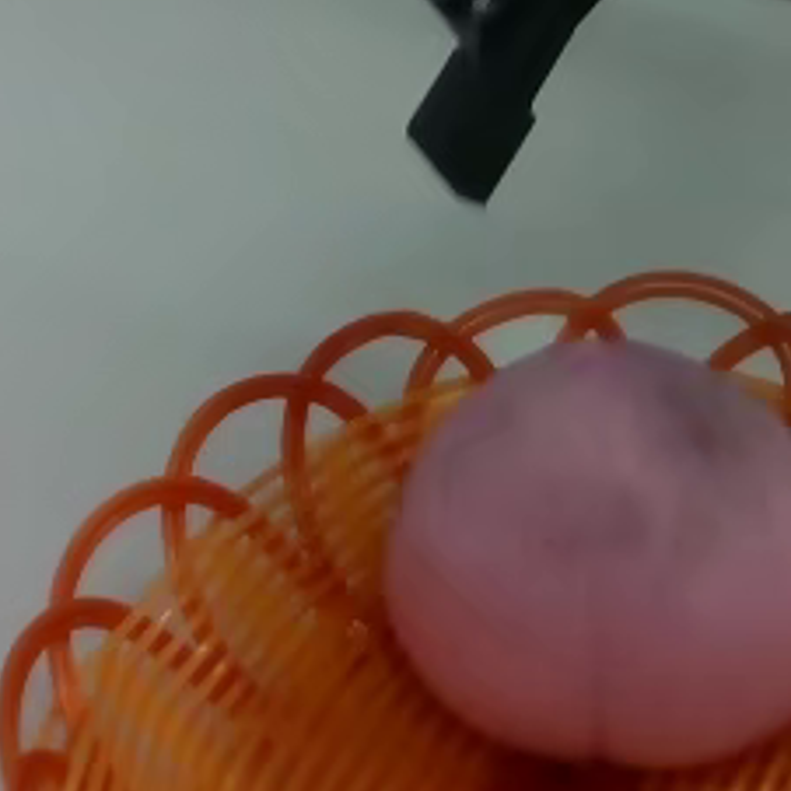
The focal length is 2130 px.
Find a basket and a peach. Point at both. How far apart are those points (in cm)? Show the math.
Basket: at (201, 701), depth ≈ 27.9 cm
Peach: at (614, 540), depth ≈ 26.9 cm
Offset in the image plane ≈ 5.8 cm
Depth offset = 27.9 − 26.9 = 1.0 cm
Total distance = √(offset in the image plane² + depth offset²) = √(5.8² + 1.0²) = 5.9 cm
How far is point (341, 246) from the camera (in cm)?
44.1
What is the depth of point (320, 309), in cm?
41.7
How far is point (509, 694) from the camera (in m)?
0.27
